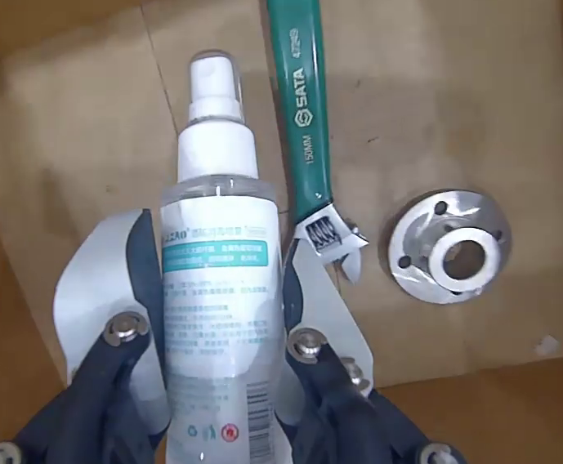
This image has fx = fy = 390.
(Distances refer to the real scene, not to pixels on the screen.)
Next, the distance between the spot at pixel (310, 417) and the spot at pixel (373, 457). 2.1 cm
I need to know: is the spot at pixel (373, 457) nearer the camera than the spot at pixel (340, 353) is? Yes or no? yes
Depth to the spot at pixel (507, 302), please. 21.1 cm
How far from the camera would you say the spot at pixel (310, 417) is? 8.7 cm
Guess how far the spot at pixel (138, 19) is from the lens. 17.4 cm
